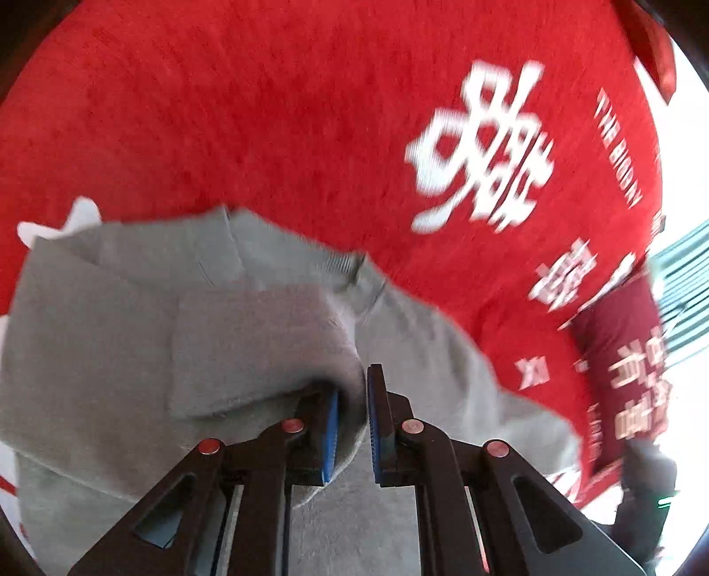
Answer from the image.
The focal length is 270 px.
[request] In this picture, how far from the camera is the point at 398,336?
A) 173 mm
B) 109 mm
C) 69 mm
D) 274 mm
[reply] D) 274 mm
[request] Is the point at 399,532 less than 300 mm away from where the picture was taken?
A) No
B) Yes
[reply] B) Yes
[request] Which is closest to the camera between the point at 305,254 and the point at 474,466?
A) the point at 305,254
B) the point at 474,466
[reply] B) the point at 474,466
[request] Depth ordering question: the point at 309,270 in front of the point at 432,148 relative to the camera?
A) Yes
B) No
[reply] B) No
